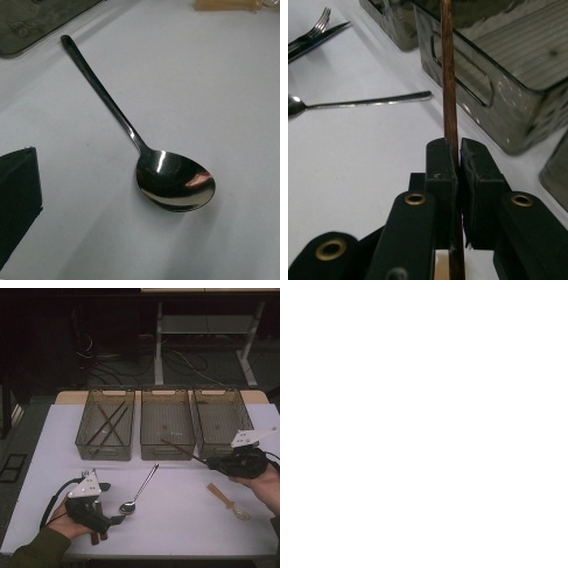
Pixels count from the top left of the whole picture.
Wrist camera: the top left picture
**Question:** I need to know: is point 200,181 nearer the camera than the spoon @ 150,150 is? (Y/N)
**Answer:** Y

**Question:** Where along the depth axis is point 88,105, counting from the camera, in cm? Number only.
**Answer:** 17.9

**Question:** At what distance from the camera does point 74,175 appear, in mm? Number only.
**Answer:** 145

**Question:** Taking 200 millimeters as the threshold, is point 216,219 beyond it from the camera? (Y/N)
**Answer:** N

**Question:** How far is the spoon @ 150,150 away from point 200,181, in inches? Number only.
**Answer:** 1.6

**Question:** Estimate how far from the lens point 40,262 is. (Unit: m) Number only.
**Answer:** 0.116

